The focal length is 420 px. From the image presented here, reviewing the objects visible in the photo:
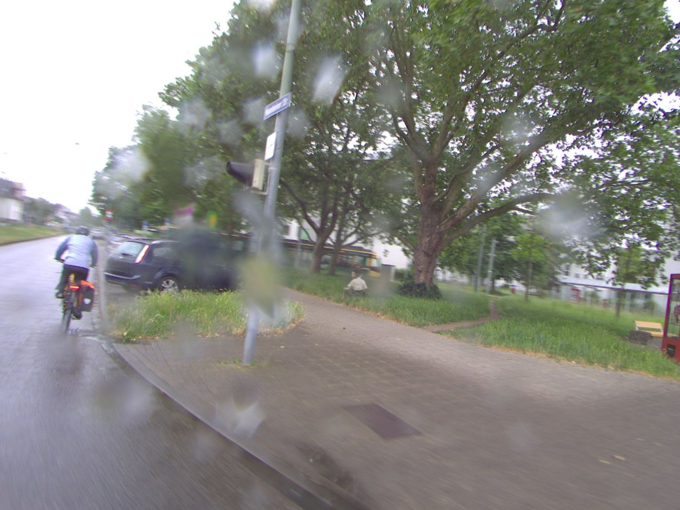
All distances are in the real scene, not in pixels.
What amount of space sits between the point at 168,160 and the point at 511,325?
2622 cm

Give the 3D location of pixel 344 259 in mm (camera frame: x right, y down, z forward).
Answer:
(548, 432, 45516)

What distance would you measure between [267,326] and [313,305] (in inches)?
193

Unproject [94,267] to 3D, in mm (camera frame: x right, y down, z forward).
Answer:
(-4220, 203, 7367)

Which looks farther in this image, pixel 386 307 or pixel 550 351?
pixel 386 307

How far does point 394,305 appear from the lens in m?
12.6

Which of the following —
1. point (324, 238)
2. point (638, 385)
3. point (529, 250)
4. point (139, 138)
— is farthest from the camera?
point (139, 138)

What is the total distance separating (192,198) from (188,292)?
107 ft

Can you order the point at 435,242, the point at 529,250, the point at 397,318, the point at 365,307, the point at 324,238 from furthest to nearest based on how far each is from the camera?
the point at 529,250 > the point at 324,238 > the point at 435,242 > the point at 365,307 > the point at 397,318

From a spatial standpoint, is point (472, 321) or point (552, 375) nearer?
point (552, 375)

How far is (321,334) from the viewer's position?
870 centimetres

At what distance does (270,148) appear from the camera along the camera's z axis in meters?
6.12

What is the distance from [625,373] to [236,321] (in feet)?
25.1

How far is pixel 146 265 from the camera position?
10.6m

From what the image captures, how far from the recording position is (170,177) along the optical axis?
3698 cm

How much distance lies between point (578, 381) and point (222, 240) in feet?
129

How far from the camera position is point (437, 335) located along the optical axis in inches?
396

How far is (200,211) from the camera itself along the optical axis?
158ft

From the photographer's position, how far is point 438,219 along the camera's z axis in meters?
16.8

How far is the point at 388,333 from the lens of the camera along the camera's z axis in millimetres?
9675

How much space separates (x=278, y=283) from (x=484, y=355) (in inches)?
506

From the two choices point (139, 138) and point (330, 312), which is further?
point (139, 138)

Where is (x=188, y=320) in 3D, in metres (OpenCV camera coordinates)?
(-2.86, 1.20, 8.02)
